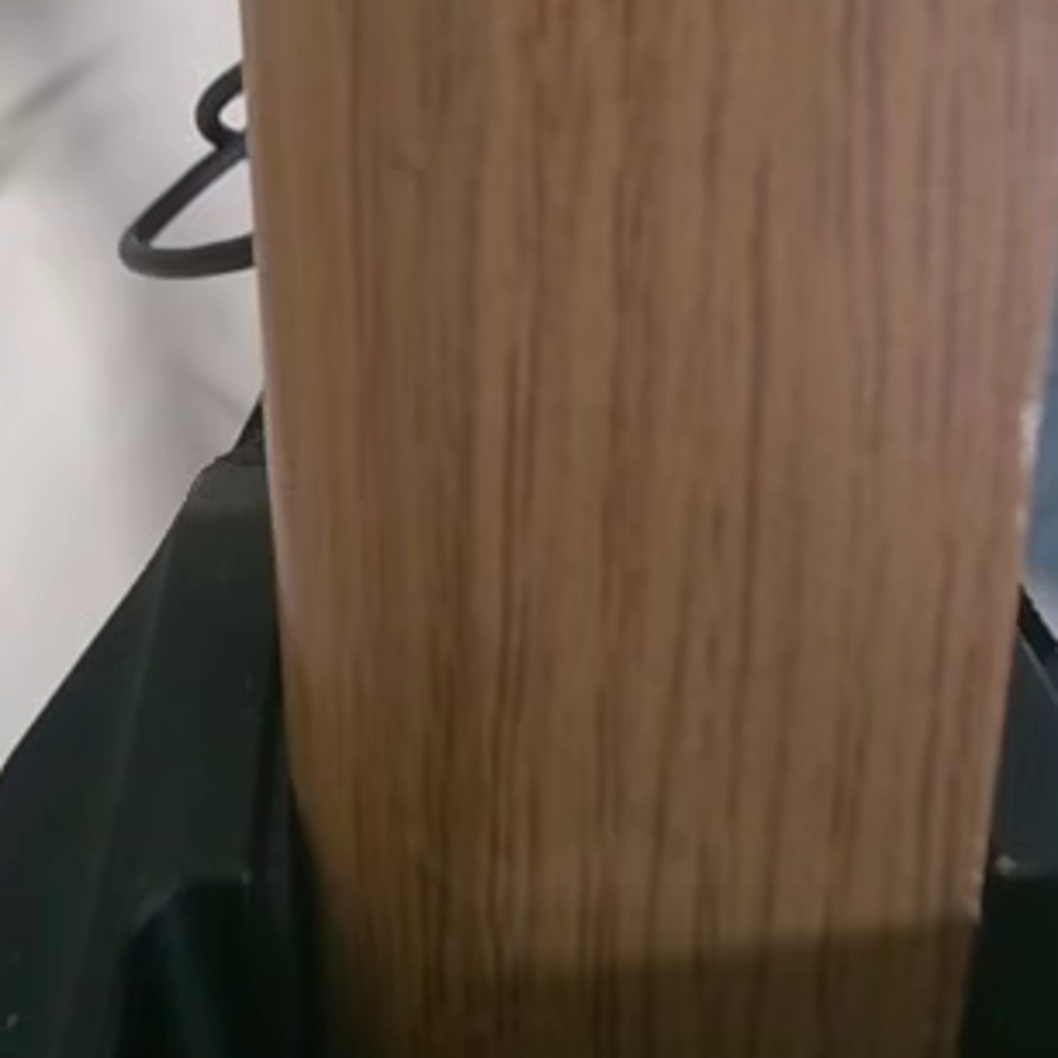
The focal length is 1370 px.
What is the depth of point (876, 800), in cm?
5.9
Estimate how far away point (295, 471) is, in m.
0.06
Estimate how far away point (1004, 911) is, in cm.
6.0
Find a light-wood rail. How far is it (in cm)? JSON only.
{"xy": [686, 198], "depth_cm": 5.6}
